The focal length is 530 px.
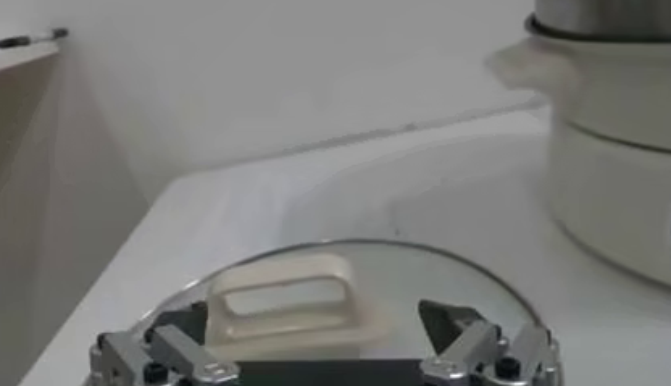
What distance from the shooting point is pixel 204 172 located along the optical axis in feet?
2.357

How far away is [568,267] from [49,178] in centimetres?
68.5

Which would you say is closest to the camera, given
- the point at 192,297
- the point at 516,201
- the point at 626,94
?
the point at 626,94

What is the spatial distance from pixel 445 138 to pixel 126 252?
1.264 ft

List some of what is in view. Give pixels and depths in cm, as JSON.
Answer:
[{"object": "cream handle", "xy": [291, 296], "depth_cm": 31.3}]

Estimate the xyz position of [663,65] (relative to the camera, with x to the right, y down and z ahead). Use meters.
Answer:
(0.155, -0.061, 0.268)

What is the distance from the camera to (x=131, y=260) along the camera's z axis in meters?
0.504

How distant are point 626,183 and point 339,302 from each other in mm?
173

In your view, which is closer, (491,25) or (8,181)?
(491,25)

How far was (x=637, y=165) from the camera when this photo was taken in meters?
0.301

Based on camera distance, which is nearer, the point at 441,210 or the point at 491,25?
the point at 441,210

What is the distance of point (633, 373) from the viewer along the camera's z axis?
10.81 inches

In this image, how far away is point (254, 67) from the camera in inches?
26.59

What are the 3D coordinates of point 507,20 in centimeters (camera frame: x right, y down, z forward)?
(20.1, -20.4, 64.9)

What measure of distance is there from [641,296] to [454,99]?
405mm

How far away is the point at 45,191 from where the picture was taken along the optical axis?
0.745 m

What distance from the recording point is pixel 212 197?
620mm

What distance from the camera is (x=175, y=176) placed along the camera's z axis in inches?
28.88
